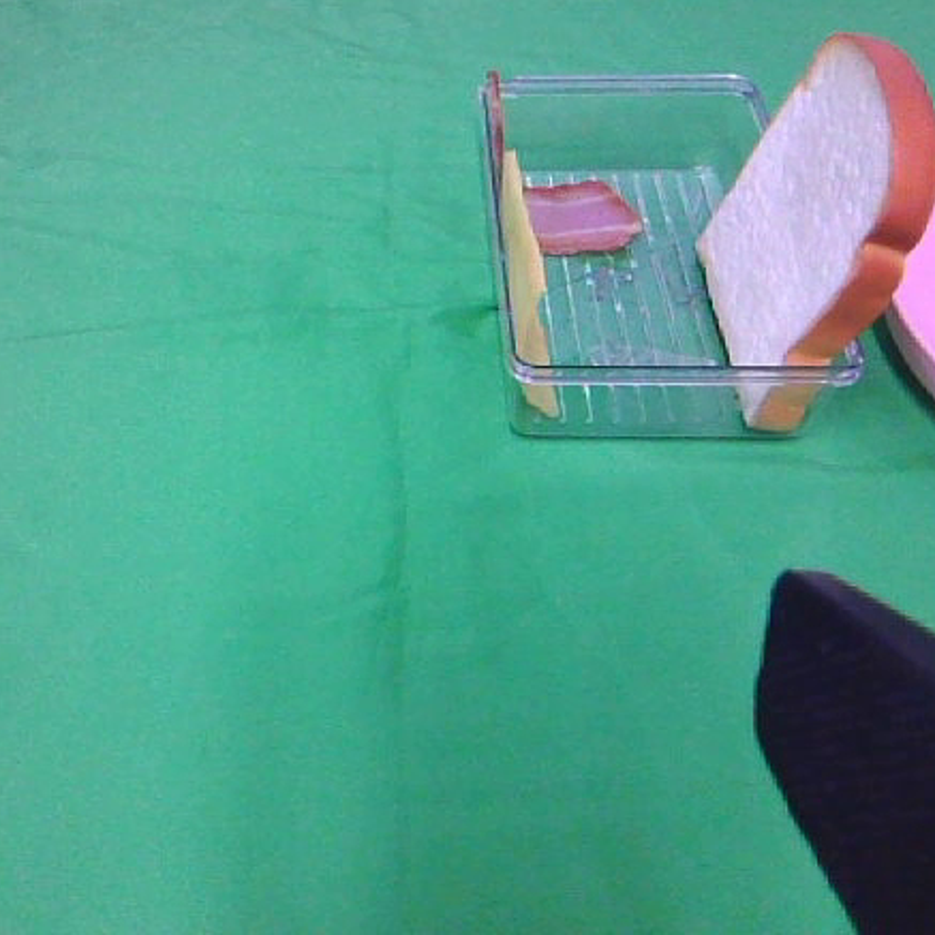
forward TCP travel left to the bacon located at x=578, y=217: 0.407 m.
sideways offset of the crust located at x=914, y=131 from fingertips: 0.197 m right.
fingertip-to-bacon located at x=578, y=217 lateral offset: 0.123 m right.
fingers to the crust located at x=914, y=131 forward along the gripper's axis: 0.259 m.
